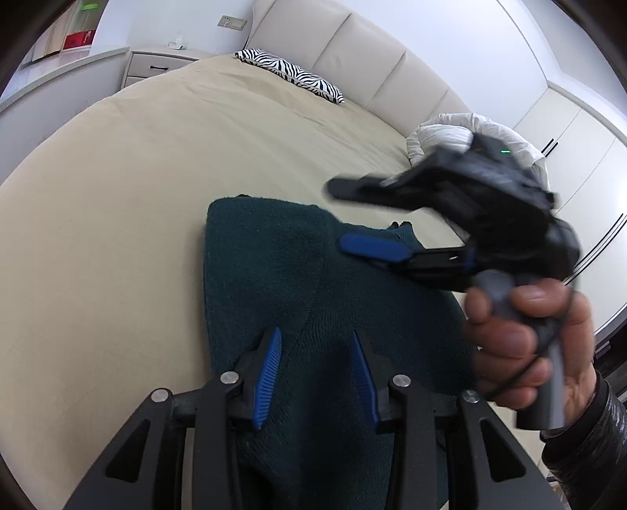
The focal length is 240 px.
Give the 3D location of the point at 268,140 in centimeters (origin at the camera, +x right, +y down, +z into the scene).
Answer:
(-6.4, -18.9, 30.9)

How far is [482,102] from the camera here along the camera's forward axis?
1.40 metres

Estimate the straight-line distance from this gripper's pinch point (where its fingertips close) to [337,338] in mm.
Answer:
17

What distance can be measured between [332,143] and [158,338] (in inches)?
19.13

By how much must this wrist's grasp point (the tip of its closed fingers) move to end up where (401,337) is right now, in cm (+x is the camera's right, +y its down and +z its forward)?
(6.1, 1.0, 2.2)

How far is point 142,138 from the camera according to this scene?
178 mm

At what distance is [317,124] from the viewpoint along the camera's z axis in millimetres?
513

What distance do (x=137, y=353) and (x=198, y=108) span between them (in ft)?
1.17

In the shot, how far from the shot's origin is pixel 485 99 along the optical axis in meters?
1.36

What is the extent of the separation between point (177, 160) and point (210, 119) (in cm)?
13.6

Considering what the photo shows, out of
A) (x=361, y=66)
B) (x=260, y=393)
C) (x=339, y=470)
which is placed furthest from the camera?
(x=361, y=66)

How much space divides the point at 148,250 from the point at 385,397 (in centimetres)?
14.9

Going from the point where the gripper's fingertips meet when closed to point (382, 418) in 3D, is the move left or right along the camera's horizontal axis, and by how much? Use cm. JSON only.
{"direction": "right", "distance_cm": 2.2}

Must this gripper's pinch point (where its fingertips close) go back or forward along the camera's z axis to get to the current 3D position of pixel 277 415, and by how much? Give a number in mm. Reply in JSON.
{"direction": "back", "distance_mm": 31}

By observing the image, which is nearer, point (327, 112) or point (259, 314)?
point (259, 314)

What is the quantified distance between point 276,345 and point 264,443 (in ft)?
0.16

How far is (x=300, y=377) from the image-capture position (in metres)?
0.12

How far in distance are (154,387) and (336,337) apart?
0.10 m

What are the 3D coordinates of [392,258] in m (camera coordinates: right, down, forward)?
(0.060, -0.010, 0.177)

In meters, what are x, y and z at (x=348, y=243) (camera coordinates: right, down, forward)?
(0.026, -0.021, 0.175)

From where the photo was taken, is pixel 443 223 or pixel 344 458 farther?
pixel 443 223

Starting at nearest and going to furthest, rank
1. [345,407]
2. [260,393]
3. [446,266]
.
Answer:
[260,393]
[345,407]
[446,266]

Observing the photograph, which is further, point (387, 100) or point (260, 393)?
point (387, 100)

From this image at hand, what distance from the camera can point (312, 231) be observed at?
0.554 ft

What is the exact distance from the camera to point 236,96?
15.35 inches

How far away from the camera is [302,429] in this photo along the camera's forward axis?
102mm

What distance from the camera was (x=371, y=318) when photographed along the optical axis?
6.02 inches
